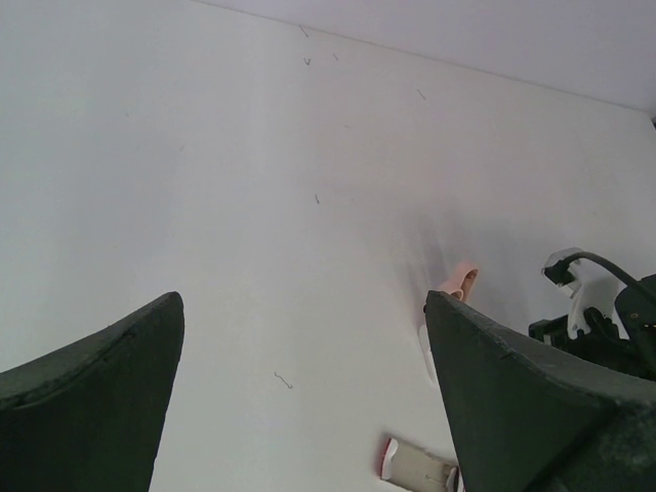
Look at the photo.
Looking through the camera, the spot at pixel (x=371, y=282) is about 0.501 meters away.
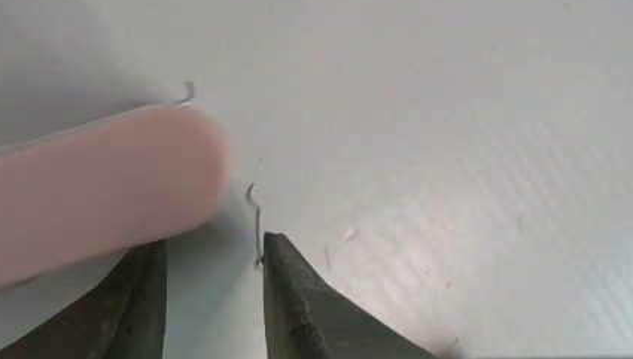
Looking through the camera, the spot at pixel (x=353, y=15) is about 0.168 meters away.
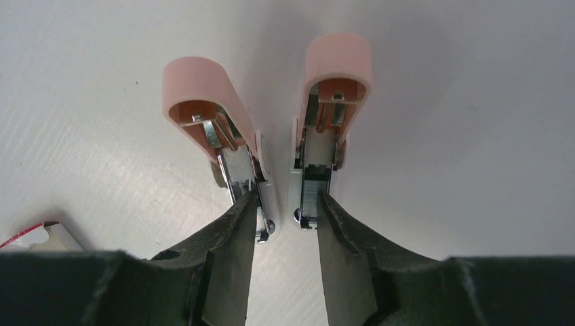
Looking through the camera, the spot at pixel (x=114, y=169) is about 0.165 meters away.
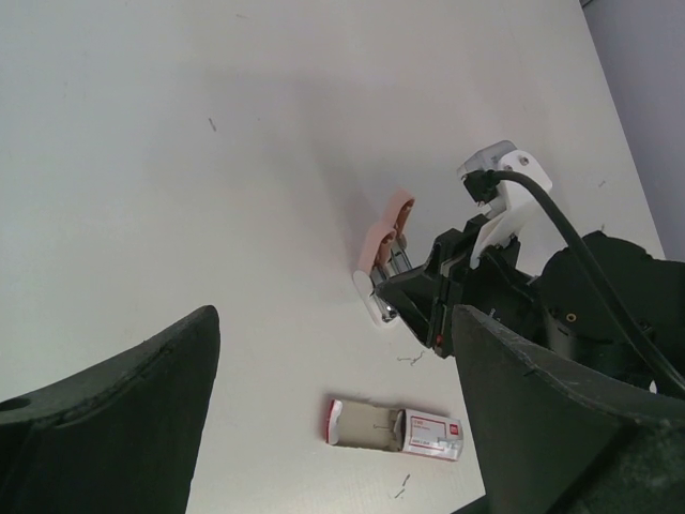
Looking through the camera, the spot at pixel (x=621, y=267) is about 0.224 meters away.
